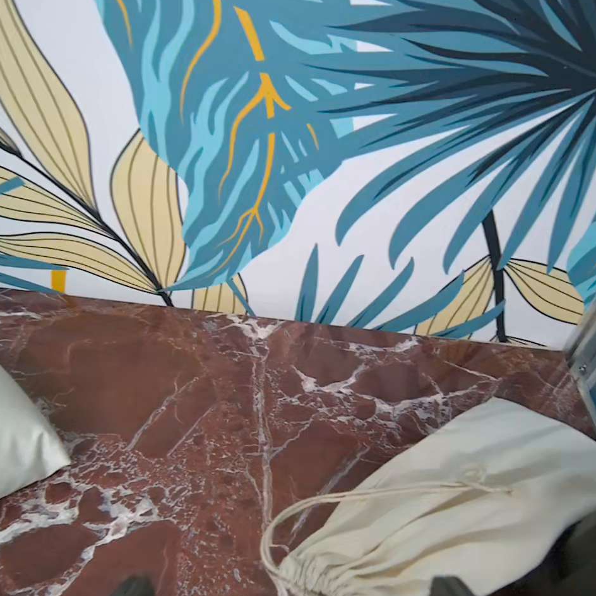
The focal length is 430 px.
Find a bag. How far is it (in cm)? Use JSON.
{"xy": [469, 507], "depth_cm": 27.4}
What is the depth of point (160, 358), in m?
0.499
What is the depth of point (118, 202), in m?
0.488
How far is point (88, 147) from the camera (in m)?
0.449
